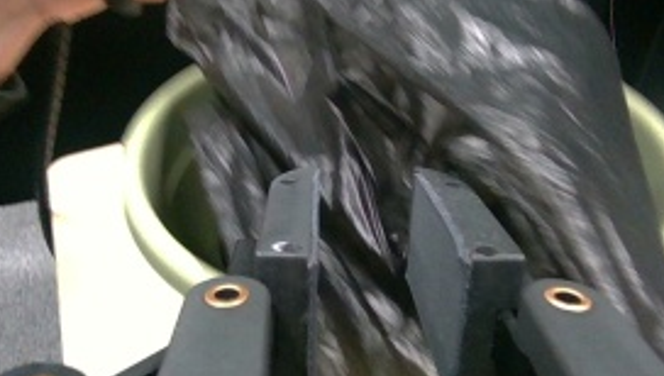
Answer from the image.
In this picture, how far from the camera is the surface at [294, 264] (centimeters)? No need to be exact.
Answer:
8 cm.
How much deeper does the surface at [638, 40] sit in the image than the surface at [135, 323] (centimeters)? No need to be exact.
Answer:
116 cm.
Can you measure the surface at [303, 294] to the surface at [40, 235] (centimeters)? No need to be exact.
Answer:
155 cm.
